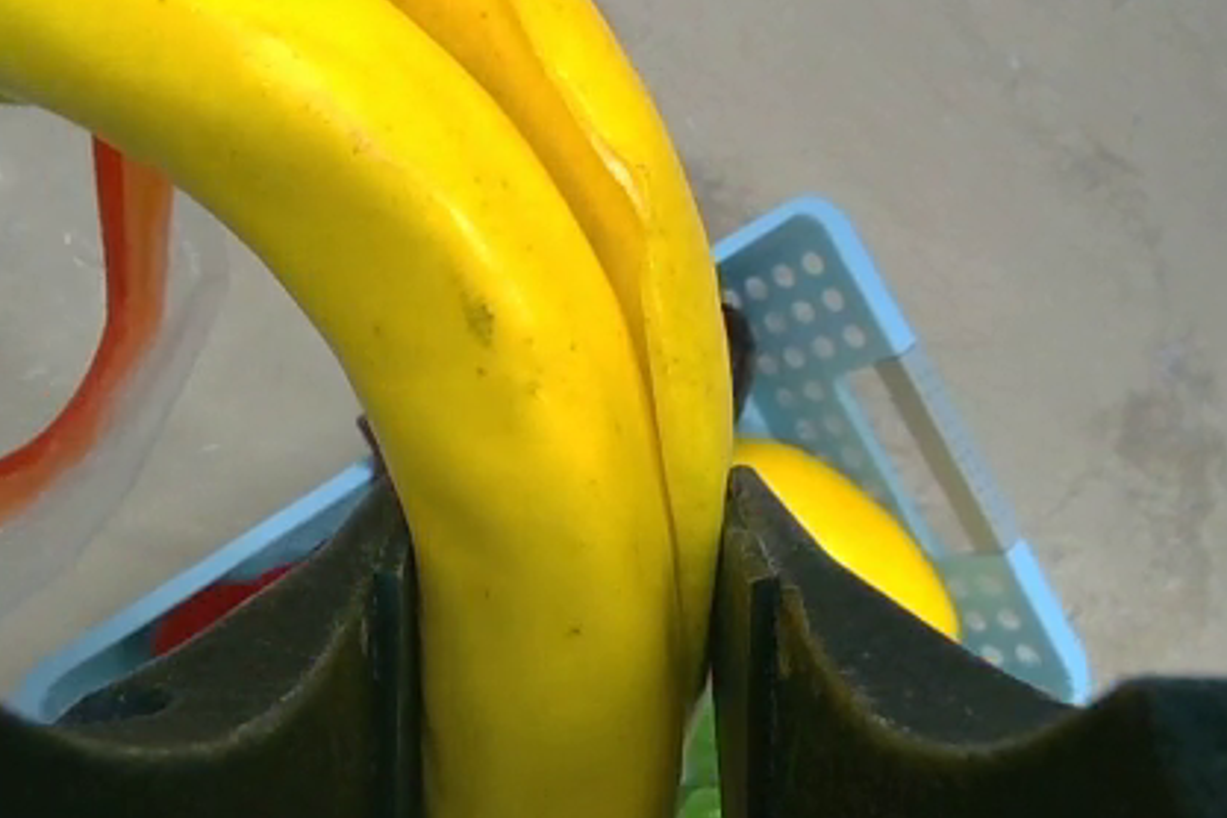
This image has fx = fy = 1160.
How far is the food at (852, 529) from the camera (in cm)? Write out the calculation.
Physical span ~ 10.0 cm
Opposite edges: (763, 440), (957, 633)
Span in the image = sqrt((957 - 763)**2 + (633 - 440)**2) = 274 px
Depth = focal length * physical span / span in the image = 1160 * 10.0 / 274 = 42.3 cm
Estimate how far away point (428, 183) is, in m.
0.099
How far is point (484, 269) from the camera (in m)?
0.100
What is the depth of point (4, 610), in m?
0.328
